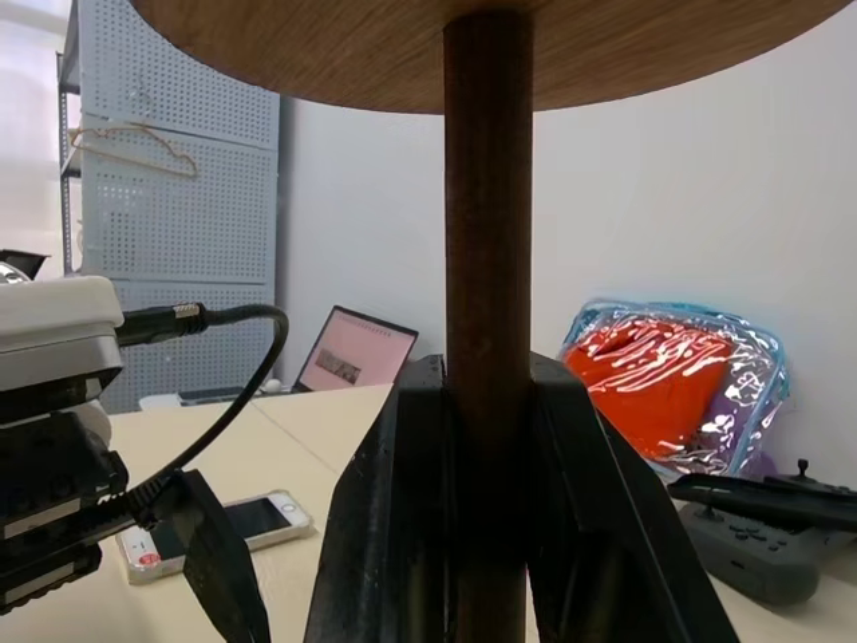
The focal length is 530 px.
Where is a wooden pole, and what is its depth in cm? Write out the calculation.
Location: (486, 46)
Edges: (447, 326), (529, 326)
Apparent size = 529 − 447 = 82 px
True size ≈ 1.2 cm
Distance = focal length × true size / apparent size = 530 × 1.2 / 82 = 7.8 cm
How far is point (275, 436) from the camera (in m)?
0.596
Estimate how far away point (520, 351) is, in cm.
7.5
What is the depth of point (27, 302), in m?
0.131
